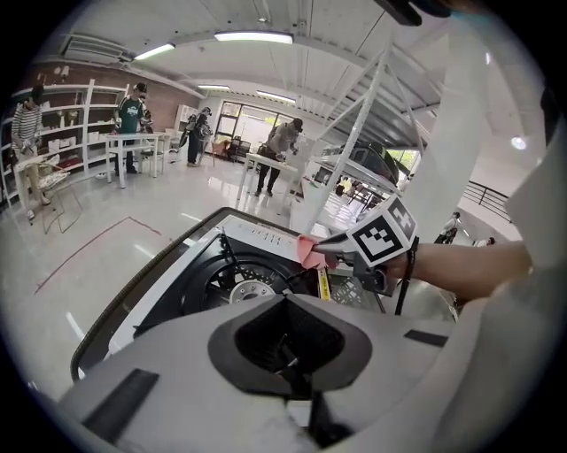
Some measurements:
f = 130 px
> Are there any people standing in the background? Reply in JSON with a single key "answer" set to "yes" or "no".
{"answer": "yes"}
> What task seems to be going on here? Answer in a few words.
Wiping a surface with a pink cloth
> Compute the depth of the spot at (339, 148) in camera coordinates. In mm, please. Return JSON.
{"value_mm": 1200}
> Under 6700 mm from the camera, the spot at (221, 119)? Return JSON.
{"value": true}
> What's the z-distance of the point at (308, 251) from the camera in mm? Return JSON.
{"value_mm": 276}
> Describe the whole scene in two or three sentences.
A fisheye view shows a large, bright room with a shiny pale floor, white tables and white shelves, where several people are standing at or near the tables. In the foreground is a grey and black device, with a bare forearm reaching in from the right beside a block with black-and-white square markers. Something pink is held near a white and black object in front of the device.
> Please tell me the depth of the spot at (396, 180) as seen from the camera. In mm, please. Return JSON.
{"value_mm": 766}
